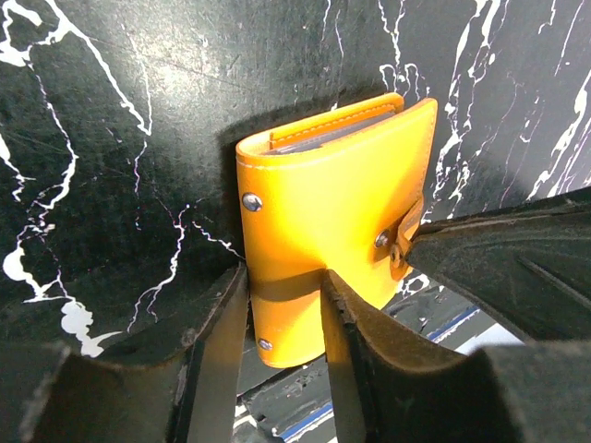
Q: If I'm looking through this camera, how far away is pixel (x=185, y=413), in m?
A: Roughly 0.060 metres.
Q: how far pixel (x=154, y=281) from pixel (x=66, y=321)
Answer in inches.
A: Approximately 1.1 inches.
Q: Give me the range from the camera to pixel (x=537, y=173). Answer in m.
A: Depth: 0.282 metres.
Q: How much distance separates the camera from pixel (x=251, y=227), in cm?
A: About 12.9 centimetres from the camera.
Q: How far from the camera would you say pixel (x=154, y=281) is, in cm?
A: 12.7 centimetres.
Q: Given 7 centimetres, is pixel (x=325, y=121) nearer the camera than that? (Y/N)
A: N
